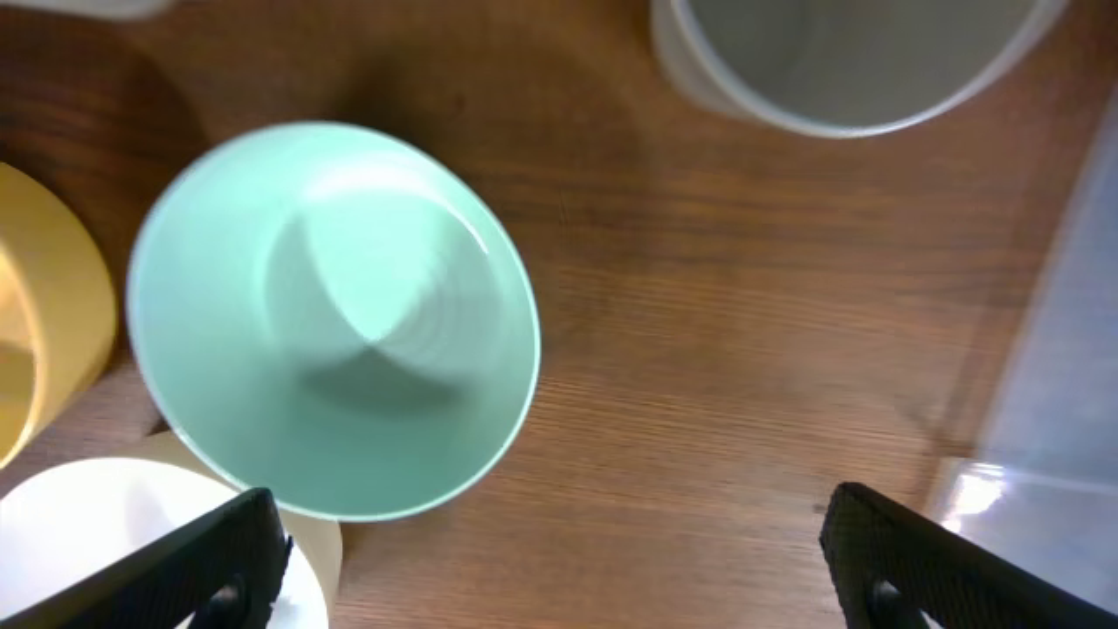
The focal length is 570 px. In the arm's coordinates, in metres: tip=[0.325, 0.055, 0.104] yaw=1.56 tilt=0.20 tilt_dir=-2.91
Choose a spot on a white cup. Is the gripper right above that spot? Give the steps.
White cup: at (835, 69)
Going straight down, the gripper lands at: (574, 324)
Offset right in the image ≈ 0.077 m
Offset up in the image ≈ 0.086 m
Image right, in the arm's axes = (cos(yaw), sin(yaw)) = (cos(1.56), sin(1.56)) = (0.011, 1.000)
Image up, in the arm's axes = (-sin(yaw), cos(yaw)) = (-1.000, 0.011)
Move = offset right × image right + offset up × image up = 0.077 × (0.011, 1.000) + 0.086 × (-1.000, 0.011) = (-0.085, 0.078) m
Goal = tip + move = (0.325, 0.055) + (-0.085, 0.078) = (0.240, 0.133) m
Length of the move = √((-0.085)² + 0.078²) = 0.115 m
Lined up (within 0.02 m)? 0.115 ≥ 0.02, so no
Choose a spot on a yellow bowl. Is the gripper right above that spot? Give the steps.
Yellow bowl: at (56, 289)
Going straight down, the gripper lands at: (574, 324)
Offset right in the image ≈ -0.161 m
Offset up in the image ≈ 0.018 m
Image right, in the arm's axes = (cos(yaw), sin(yaw)) = (cos(1.56), sin(1.56)) = (0.011, 1.000)
Image up, in the arm's axes = (-sin(yaw), cos(yaw)) = (-1.000, 0.011)
Move = offset right × image right + offset up × image up = -0.161 × (0.011, 1.000) + 0.018 × (-1.000, 0.011) = (-0.020, -0.161) m
Goal = tip + move = (0.325, 0.055) + (-0.020, -0.161) = (0.305, -0.106) m
Length of the move = √((-0.020)² + (-0.161)²) = 0.162 m
Lined up (within 0.02 m)? 0.162 ≥ 0.02, so no
